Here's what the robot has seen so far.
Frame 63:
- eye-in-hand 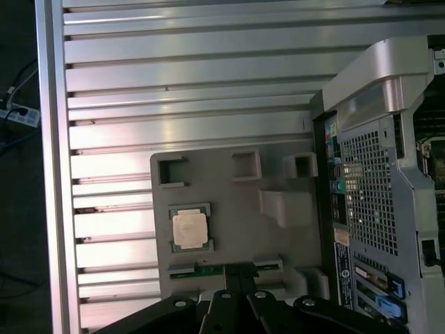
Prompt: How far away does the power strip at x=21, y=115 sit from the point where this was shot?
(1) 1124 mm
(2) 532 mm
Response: (1)

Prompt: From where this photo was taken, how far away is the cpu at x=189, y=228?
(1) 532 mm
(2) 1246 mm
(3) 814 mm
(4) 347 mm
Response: (4)

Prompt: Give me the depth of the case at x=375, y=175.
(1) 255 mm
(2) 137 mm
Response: (1)

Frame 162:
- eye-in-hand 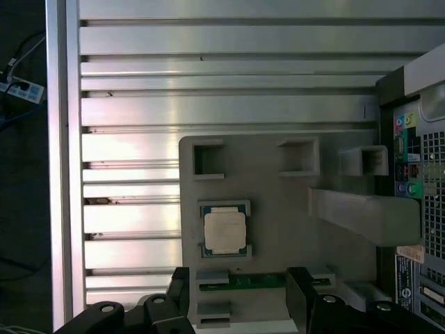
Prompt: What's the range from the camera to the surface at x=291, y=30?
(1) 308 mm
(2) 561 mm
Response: (1)

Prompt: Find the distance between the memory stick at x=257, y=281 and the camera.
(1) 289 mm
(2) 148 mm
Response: (1)

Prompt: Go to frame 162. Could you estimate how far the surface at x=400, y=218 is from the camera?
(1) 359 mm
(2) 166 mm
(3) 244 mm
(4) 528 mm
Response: (2)

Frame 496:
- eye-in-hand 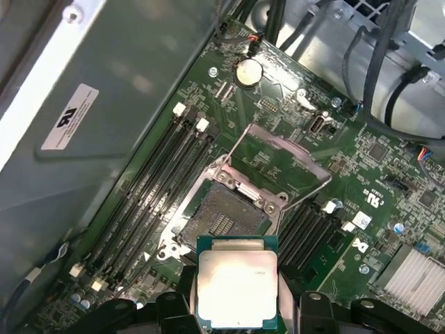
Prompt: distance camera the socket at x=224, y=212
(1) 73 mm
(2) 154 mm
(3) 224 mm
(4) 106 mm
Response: (3)

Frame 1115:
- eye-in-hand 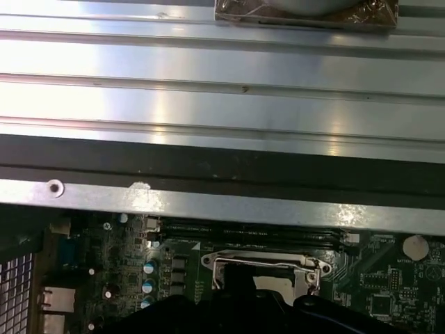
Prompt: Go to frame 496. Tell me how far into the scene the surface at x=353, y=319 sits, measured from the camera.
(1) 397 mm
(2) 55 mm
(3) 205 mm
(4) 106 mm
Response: (4)

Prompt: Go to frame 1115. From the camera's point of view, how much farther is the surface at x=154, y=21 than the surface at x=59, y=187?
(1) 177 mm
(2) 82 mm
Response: (1)

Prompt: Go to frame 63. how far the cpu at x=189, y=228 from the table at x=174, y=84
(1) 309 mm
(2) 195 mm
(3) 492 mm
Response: (2)

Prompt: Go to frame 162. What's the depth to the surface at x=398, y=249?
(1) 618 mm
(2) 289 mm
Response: (2)

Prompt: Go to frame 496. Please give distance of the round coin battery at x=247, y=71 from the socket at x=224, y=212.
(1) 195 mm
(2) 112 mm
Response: (2)

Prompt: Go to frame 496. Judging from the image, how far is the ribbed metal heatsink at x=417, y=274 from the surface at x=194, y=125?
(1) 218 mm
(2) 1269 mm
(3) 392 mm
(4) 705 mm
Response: (1)

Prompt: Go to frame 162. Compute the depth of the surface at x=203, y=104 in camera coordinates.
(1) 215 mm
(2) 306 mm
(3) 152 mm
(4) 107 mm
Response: (2)

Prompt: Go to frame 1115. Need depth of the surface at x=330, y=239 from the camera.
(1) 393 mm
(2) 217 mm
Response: (2)

